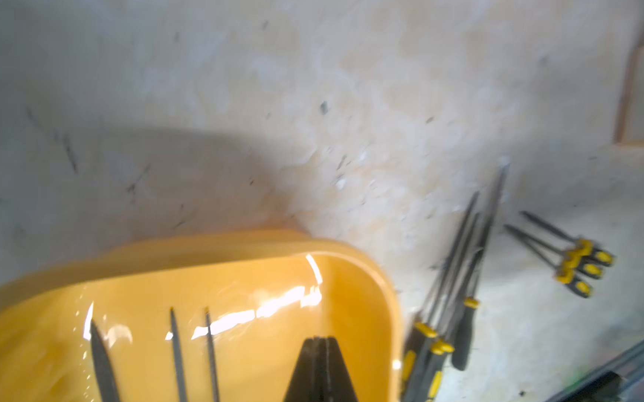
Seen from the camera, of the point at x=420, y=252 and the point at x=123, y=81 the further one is the point at x=420, y=252.
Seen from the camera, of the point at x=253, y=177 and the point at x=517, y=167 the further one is the point at x=517, y=167.
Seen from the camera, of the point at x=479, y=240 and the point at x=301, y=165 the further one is the point at x=479, y=240.
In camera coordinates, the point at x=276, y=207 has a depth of 159 millimeters.
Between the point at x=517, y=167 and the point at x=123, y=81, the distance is 300 millimeters.
